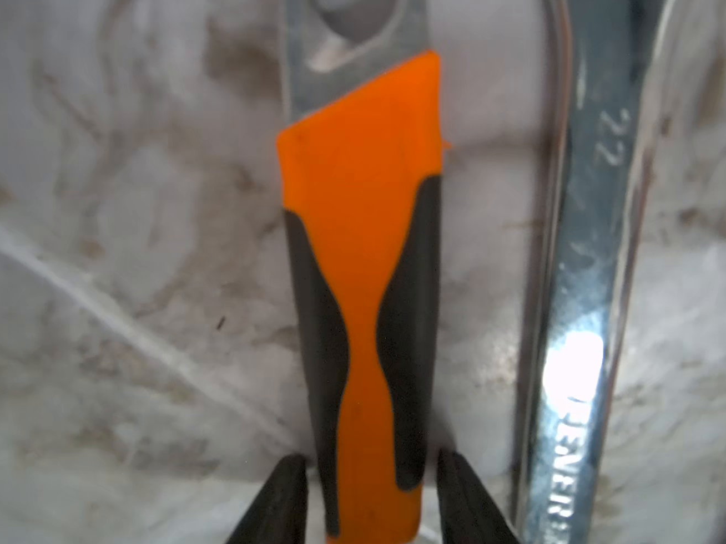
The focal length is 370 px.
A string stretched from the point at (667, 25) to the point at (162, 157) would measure 9.1 cm.
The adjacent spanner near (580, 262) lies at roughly 7.1 cm from the camera.
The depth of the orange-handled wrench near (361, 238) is 6.1 cm.
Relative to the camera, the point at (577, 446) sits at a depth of 8.3 cm.
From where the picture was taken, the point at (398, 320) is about 6.6 cm away.
